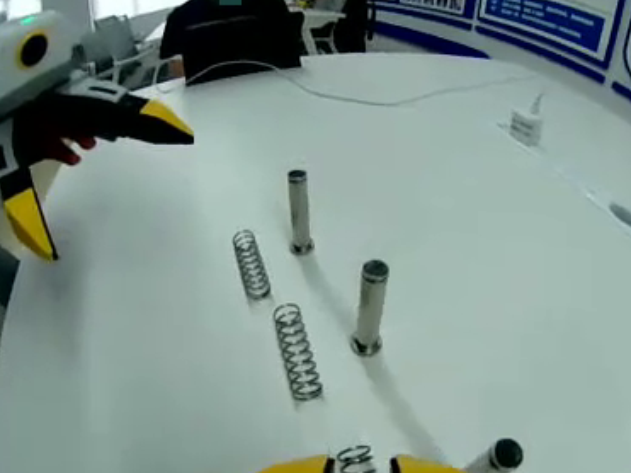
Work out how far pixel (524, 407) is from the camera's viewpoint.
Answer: 14.5 cm
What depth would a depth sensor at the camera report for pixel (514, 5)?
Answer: 191.0 cm
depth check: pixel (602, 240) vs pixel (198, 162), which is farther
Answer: pixel (198, 162)
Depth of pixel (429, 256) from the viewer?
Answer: 23.5 cm
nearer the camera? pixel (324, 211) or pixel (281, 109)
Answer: pixel (324, 211)
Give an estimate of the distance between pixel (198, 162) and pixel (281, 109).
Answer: 16.1 cm
